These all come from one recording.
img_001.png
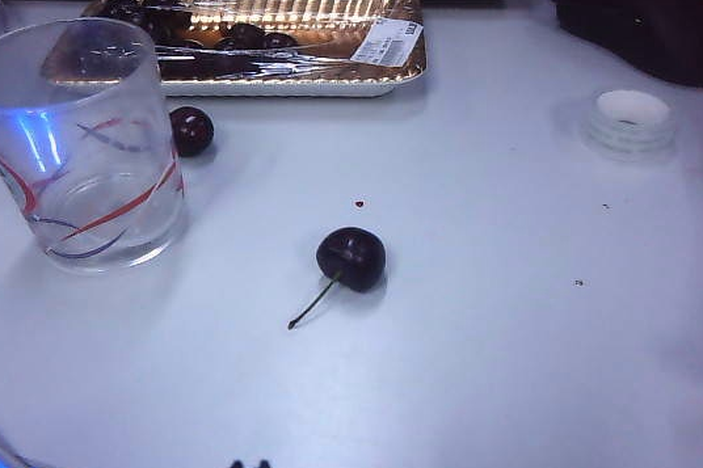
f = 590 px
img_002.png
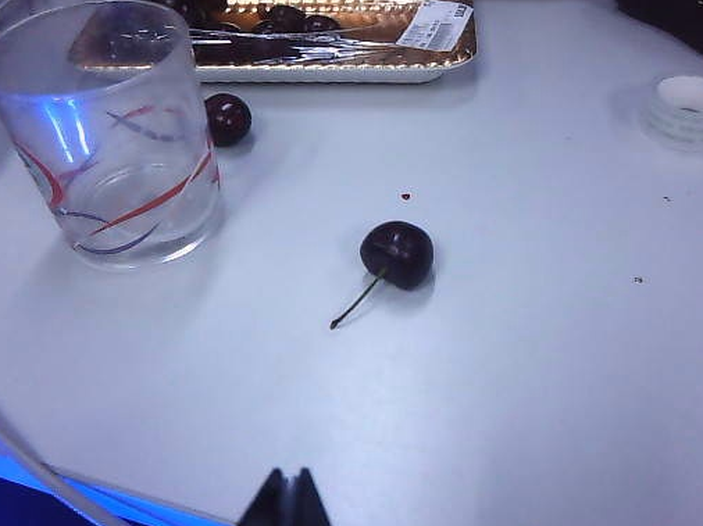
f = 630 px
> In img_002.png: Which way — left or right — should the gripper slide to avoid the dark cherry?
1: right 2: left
1
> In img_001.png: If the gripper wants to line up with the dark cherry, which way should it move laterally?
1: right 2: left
2
